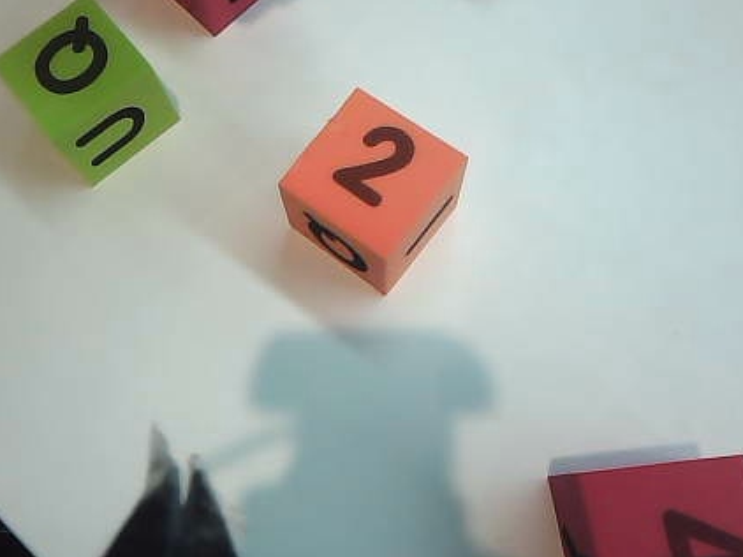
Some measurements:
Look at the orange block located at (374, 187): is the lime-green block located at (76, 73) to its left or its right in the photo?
Left.

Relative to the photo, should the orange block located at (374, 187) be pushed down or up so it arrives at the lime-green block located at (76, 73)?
Up.

